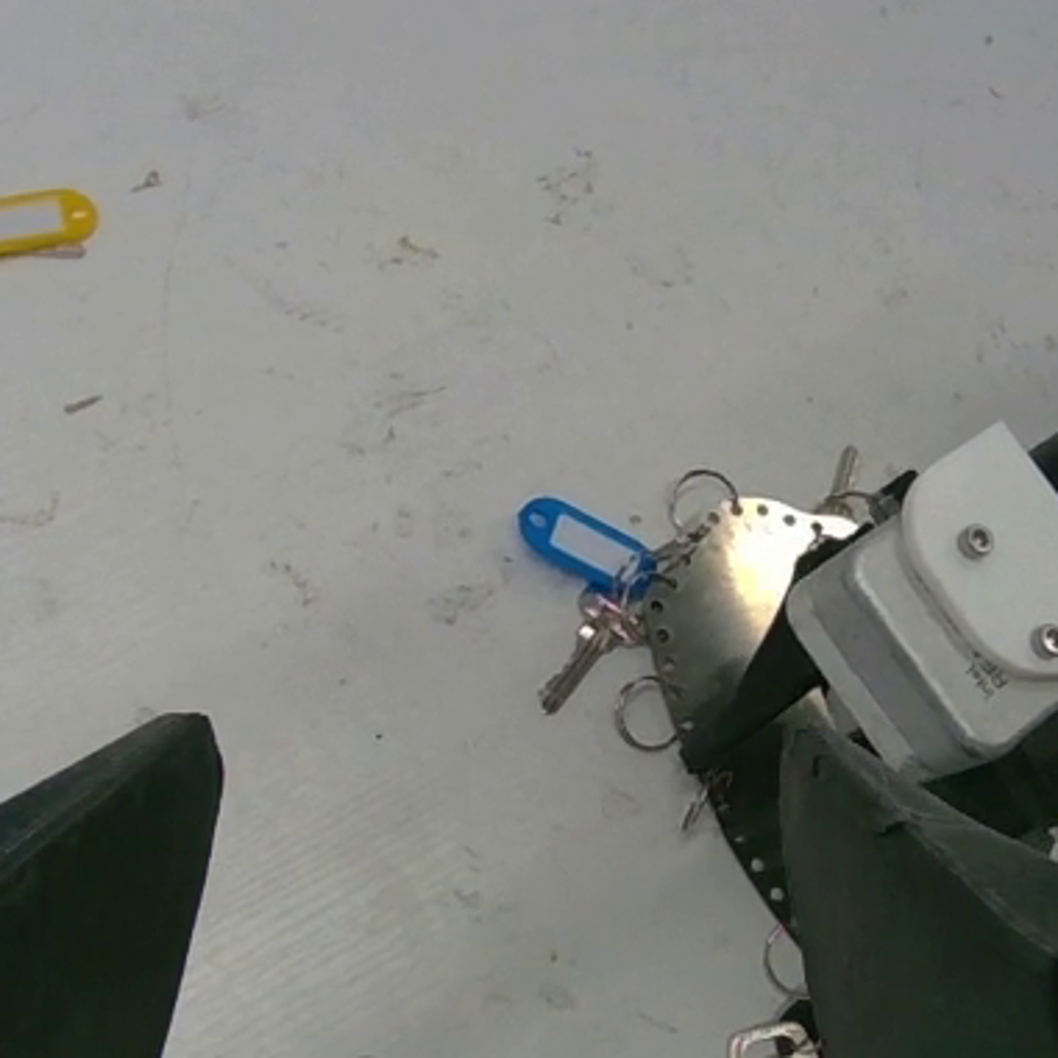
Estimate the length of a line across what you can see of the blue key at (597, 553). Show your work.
True size ≈ 4.5 cm
Endpoints: (522, 516), (646, 578)
Size in the image = √((646 − 522)² + (578 − 516)²) = 139 px
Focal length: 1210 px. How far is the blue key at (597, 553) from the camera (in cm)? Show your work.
Depth = focal length × true size ÷ size in the image = 1210 × 4.5 ÷ 139 = 39.2 cm
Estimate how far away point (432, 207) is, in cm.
43.6
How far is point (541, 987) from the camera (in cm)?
34.2
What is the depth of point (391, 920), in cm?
34.4
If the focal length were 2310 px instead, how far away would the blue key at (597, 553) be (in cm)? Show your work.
Depth = focal length × true size ÷ size in the image = 2310 × 4.5 ÷ 139 = 74.8 cm
